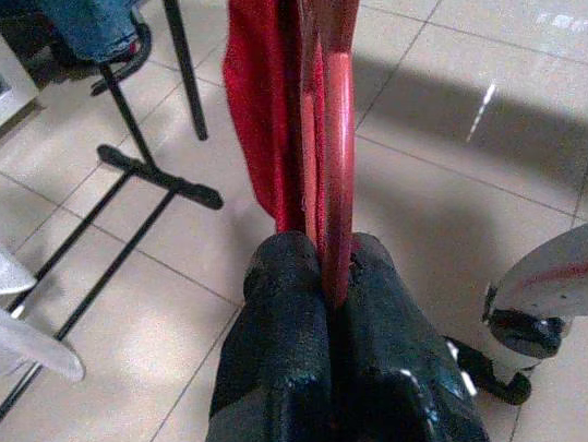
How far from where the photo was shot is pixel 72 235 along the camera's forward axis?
101.6cm

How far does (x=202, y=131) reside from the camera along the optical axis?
1131mm

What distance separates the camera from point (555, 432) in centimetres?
76.8

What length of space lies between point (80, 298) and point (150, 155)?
1.161 ft

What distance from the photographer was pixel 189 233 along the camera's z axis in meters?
1.015

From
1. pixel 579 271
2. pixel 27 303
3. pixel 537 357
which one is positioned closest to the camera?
pixel 579 271

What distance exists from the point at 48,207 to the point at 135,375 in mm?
497

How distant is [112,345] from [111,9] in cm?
63.2

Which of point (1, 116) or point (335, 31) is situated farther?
point (1, 116)

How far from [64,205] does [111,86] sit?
0.390 metres

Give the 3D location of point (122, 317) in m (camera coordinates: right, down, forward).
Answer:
(-0.360, 0.203, 0.915)

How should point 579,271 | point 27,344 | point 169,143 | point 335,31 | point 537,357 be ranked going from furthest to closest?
point 169,143 → point 27,344 → point 537,357 → point 579,271 → point 335,31

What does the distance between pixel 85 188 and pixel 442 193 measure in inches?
34.63

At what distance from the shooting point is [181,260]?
97.9 cm

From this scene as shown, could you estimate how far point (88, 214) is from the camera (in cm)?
105.1

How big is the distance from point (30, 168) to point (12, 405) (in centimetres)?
60.0

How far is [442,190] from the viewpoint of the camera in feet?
3.490

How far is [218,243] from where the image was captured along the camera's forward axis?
99.8cm

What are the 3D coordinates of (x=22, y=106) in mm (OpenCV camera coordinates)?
(-731, -308, 1159)

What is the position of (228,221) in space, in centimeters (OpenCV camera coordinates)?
(-15.3, 0.2, 102.8)

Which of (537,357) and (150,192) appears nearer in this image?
(537,357)

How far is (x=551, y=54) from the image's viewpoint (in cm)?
127.5

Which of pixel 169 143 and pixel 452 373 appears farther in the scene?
pixel 169 143
